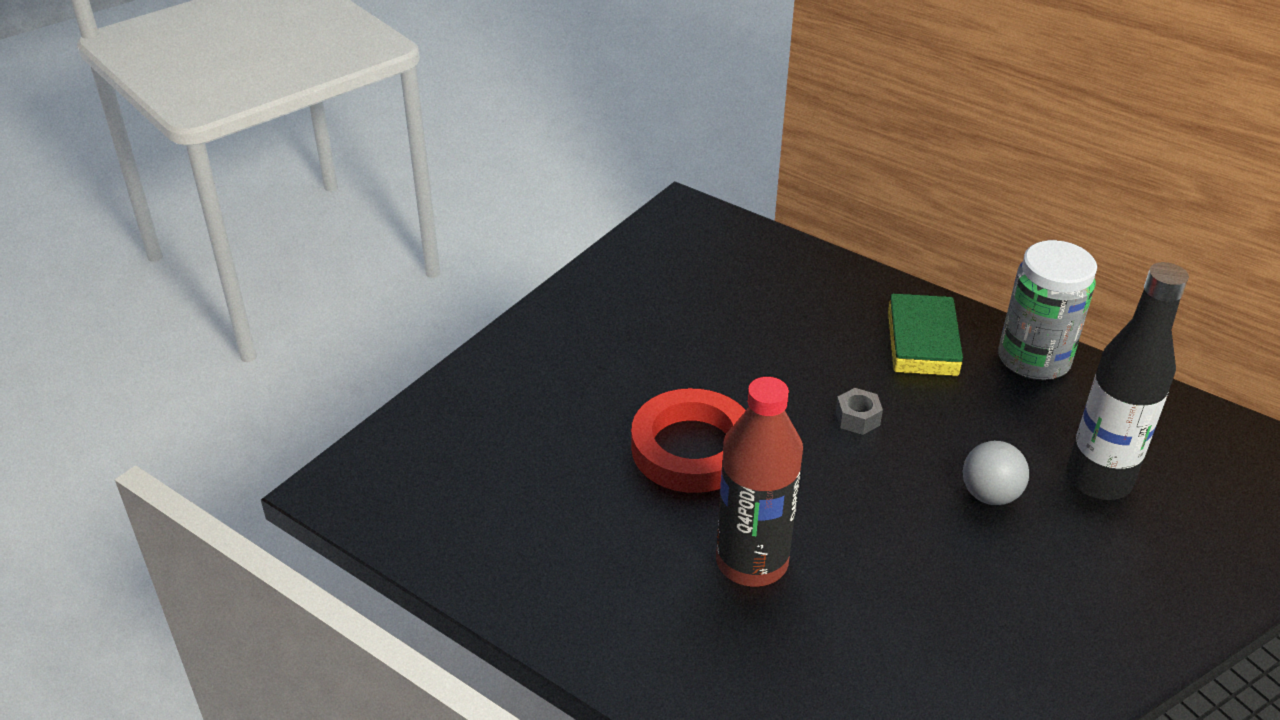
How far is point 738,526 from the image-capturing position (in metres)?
1.040

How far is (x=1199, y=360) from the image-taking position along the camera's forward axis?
1.578 metres

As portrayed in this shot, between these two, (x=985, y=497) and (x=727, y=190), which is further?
(x=727, y=190)

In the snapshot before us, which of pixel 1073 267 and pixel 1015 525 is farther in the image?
pixel 1073 267

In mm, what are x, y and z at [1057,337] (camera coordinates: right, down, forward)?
(401, -22, 1239)

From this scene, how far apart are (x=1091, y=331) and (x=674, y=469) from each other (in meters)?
0.751

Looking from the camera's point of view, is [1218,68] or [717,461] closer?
[717,461]

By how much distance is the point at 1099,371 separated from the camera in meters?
1.101

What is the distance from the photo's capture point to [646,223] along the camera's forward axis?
1483mm

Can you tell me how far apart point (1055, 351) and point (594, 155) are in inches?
64.53

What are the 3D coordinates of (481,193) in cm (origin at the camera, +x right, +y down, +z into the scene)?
(-32.4, -34.0, 263.8)

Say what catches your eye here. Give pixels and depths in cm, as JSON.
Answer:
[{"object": "bottle", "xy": [1129, 391], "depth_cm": 107.8}]

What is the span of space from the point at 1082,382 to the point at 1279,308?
14.40 inches

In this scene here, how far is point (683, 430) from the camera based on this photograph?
4.013 feet

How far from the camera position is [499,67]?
304.5 cm

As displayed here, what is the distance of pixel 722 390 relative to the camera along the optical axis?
4.155 feet

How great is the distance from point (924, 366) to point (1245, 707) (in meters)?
0.434

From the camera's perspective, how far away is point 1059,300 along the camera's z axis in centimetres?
121.0
